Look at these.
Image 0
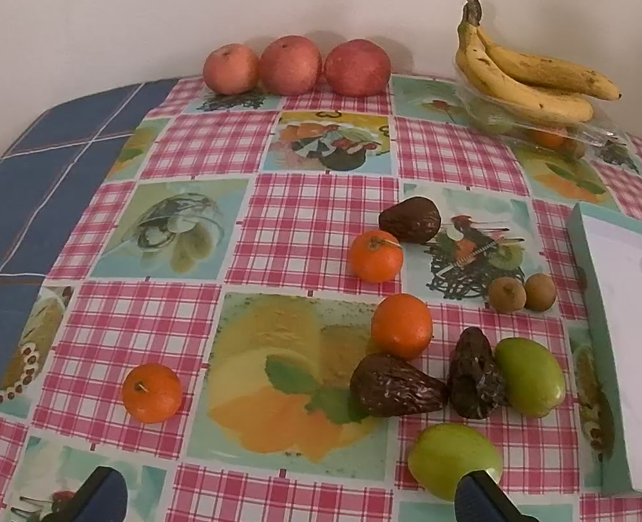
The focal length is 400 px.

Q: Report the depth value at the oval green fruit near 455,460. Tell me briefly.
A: Its depth is about 16.4 centimeters.
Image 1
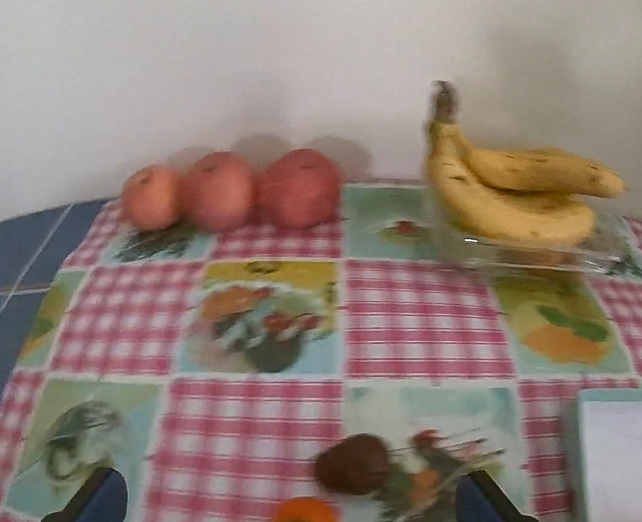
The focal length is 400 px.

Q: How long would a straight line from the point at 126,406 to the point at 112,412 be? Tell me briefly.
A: 1.2 centimeters or so.
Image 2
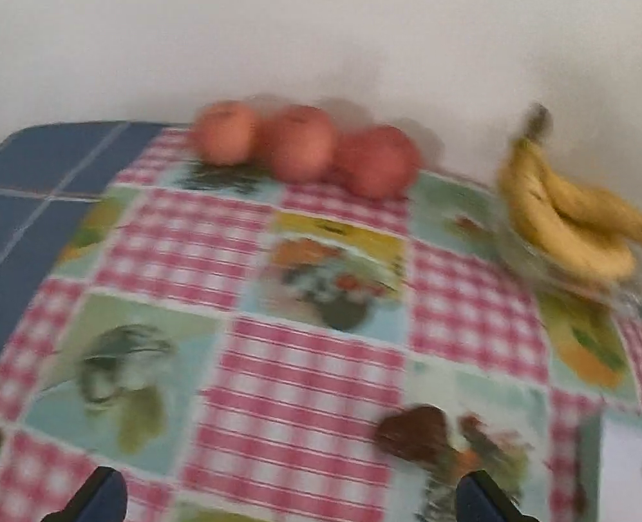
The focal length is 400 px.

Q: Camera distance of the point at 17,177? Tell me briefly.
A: Approximately 38.0 centimeters.
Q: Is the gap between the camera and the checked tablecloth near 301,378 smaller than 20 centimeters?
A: No
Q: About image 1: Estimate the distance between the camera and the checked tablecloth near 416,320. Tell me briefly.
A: Looks like 28.9 centimeters.
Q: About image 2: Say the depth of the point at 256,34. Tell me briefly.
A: The depth is 38.5 centimeters.
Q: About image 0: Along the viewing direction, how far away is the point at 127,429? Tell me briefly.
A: It's roughly 20.6 centimeters from the lens.
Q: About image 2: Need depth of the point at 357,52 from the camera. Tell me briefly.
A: Its depth is about 38.3 centimeters.
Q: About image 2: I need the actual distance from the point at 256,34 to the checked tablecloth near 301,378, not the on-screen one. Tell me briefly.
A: I'd say 36.3 centimeters.
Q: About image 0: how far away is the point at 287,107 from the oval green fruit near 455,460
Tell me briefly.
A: roughly 40.4 centimeters
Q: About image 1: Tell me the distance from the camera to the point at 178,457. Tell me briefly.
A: That's 21.7 centimeters.
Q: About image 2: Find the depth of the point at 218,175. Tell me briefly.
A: That's 38.9 centimeters.
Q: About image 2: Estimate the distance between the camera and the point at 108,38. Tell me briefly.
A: I'd estimate 39.4 centimeters.
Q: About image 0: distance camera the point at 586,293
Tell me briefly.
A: The camera is 25.4 centimeters from the point at 586,293.
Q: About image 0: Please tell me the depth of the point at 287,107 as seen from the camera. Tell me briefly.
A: Somewhere near 44.2 centimeters.
